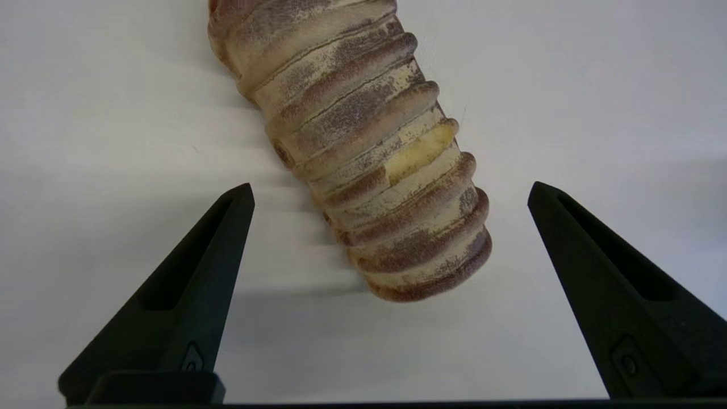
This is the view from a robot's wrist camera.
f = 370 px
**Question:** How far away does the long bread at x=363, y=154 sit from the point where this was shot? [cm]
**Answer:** 12.6

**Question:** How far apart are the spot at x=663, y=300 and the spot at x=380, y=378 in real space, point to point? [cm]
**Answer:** 13.2

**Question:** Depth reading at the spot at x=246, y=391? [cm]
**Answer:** 15.4

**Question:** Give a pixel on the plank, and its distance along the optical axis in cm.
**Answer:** Not found

